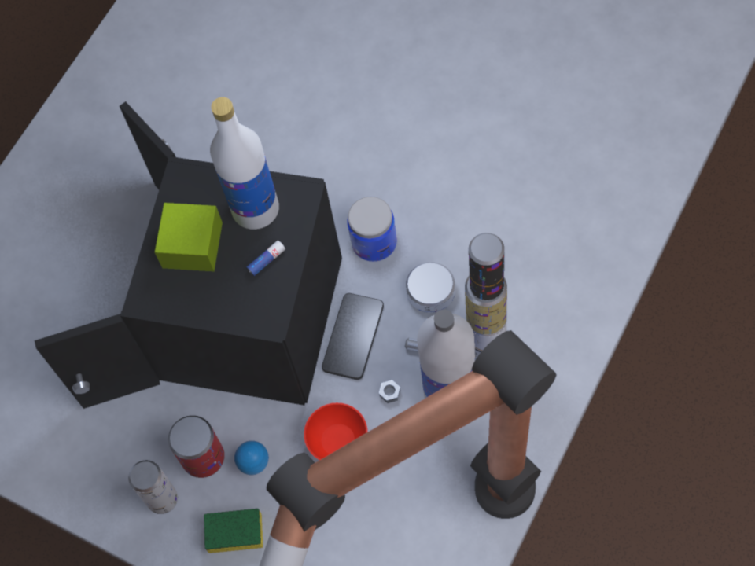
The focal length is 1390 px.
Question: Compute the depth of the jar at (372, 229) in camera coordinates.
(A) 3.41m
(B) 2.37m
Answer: (B)

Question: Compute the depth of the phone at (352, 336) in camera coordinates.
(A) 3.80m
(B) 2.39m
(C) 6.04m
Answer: (B)

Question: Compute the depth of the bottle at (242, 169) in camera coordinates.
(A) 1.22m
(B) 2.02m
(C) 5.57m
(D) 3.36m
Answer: (B)

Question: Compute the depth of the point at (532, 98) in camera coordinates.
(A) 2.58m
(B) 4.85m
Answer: (A)

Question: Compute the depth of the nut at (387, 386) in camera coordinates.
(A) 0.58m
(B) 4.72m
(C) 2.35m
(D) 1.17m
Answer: (C)

